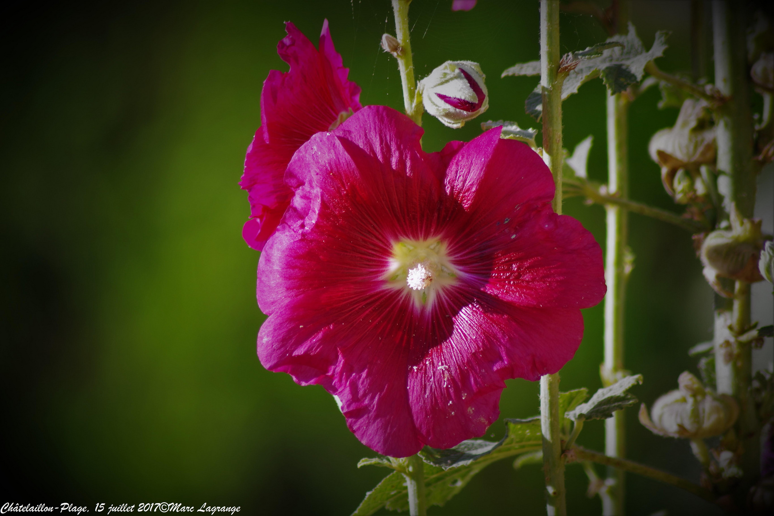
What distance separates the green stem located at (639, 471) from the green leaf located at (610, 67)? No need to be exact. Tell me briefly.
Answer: Estimated: 5 inches.
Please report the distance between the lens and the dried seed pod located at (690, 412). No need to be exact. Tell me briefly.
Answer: Around 8 inches.
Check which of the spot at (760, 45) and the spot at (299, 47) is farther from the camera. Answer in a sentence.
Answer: The spot at (760, 45) is further away.
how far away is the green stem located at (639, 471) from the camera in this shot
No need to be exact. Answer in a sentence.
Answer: That's 8 inches.
